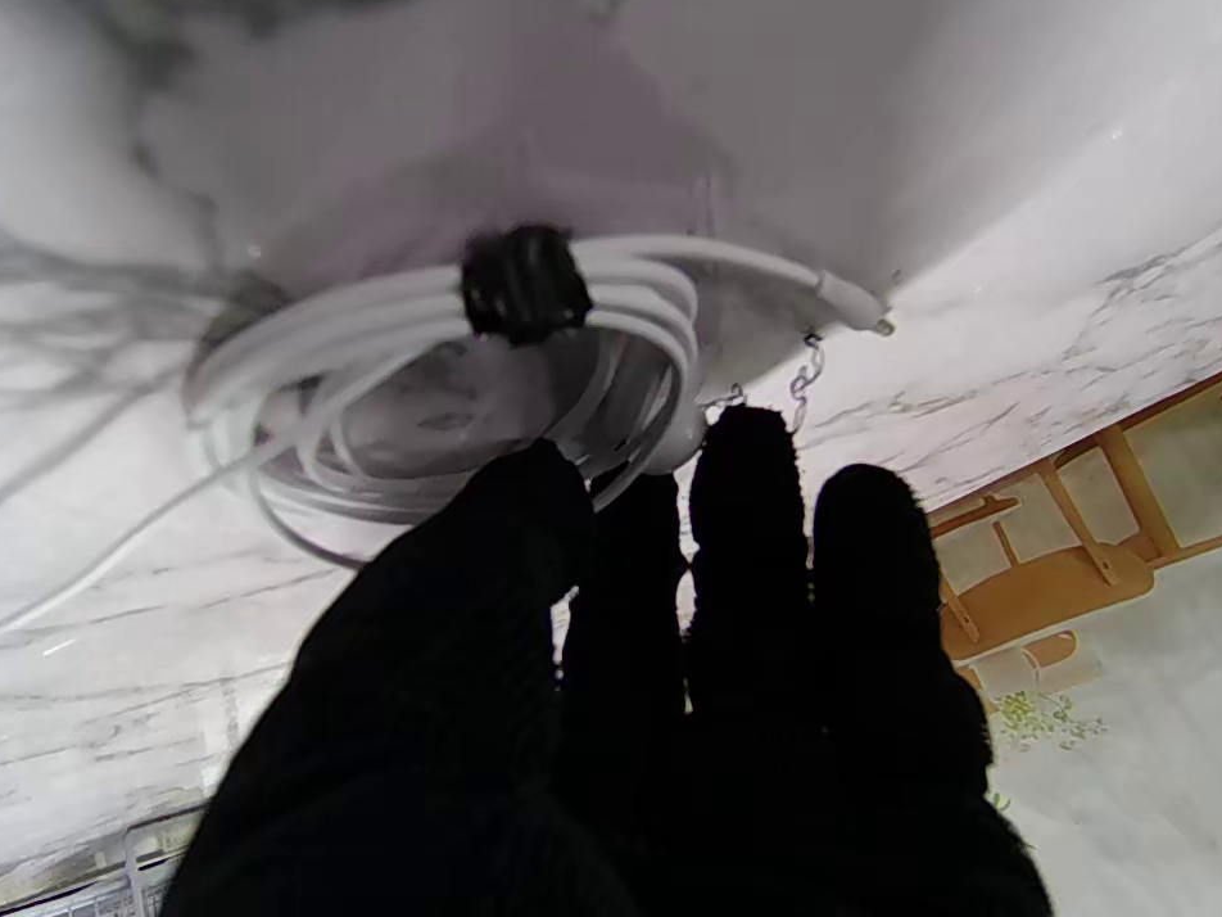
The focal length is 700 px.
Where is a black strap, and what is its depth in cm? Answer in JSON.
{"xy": [524, 292], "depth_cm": 7.0}
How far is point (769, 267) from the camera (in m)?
0.093
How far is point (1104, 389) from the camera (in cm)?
28.2
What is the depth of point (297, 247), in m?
0.062
